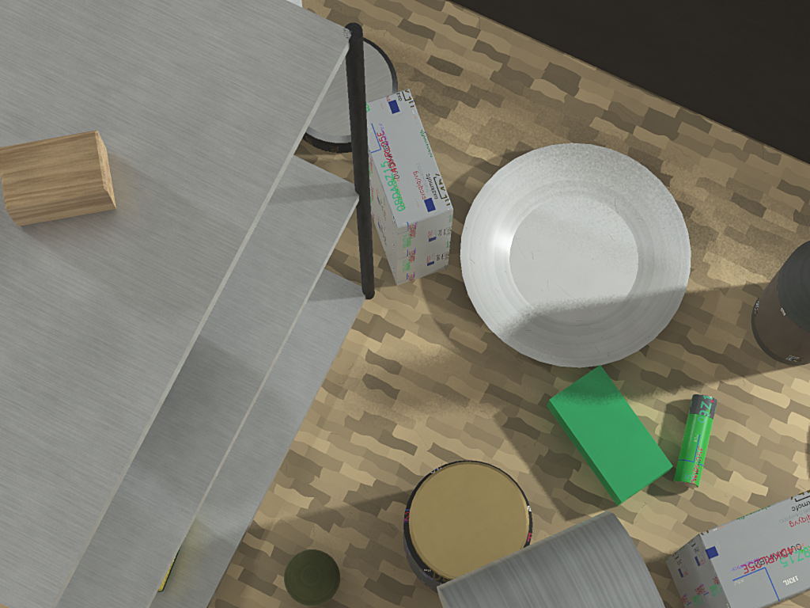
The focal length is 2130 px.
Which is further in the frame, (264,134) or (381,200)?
(381,200)

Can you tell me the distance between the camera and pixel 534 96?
62.94 inches

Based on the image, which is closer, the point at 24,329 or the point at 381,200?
the point at 24,329

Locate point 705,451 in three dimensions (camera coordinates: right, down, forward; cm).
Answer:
(21.6, 10.6, 152.9)

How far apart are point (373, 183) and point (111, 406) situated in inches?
20.42

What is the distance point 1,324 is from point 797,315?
63.7 cm

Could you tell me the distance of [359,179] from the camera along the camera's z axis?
1.25m

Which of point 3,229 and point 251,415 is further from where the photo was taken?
point 251,415

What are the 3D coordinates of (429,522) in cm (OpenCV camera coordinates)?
(1.6, 14.5, 141.6)

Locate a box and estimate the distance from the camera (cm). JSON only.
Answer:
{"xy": [406, 190], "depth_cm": 140.7}

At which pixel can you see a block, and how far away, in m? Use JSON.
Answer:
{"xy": [609, 435], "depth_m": 1.517}

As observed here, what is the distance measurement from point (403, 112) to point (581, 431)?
27.1 cm

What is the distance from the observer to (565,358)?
1538mm

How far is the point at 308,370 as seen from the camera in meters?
1.54

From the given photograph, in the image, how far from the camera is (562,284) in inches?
61.56

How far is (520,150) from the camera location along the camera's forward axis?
5.216 ft

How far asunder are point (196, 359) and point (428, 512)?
235 millimetres

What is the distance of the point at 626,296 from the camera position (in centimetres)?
156.2

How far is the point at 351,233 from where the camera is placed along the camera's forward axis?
5.169 ft
